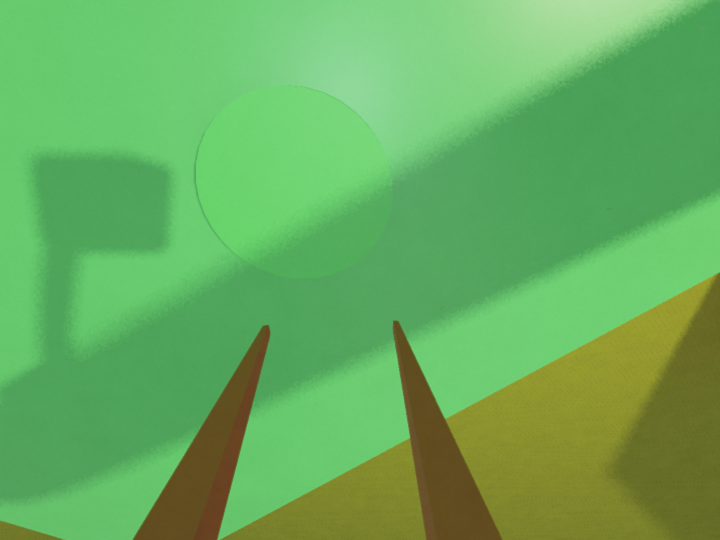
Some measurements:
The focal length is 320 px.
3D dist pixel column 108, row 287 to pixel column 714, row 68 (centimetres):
30.1
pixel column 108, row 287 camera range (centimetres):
17.9
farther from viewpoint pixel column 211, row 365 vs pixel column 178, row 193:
pixel column 211, row 365
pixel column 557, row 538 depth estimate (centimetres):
180.0
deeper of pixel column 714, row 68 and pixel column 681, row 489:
pixel column 681, row 489
